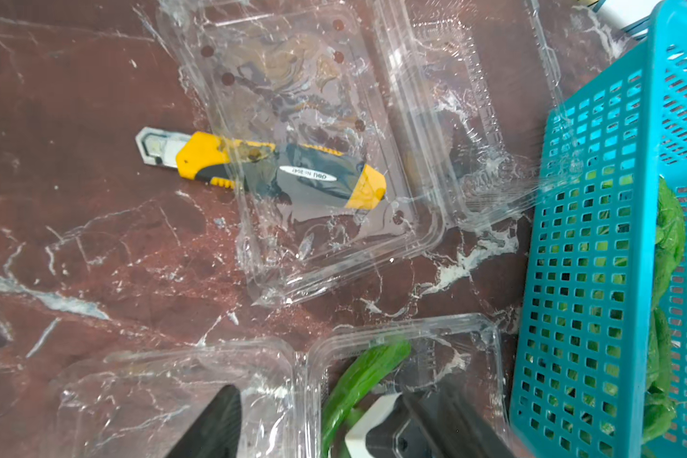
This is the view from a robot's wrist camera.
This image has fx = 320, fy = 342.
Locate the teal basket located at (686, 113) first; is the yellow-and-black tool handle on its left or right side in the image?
left

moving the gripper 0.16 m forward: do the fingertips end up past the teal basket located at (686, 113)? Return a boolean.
false

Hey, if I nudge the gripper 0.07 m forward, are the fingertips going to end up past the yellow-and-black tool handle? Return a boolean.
false

